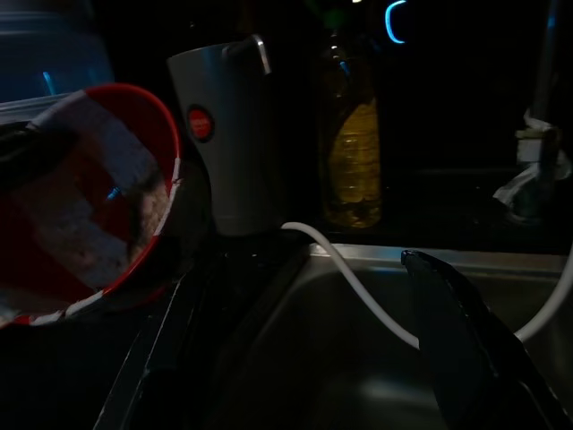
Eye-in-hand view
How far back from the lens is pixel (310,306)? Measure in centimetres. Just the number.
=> 42.1
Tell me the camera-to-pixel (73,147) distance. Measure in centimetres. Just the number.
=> 26.2
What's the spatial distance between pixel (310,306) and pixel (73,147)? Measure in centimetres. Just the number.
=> 28.9
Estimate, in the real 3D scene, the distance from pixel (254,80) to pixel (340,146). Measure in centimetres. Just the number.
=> 13.4
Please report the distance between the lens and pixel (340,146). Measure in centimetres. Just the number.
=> 46.5
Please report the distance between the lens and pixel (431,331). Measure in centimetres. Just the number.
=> 8.9
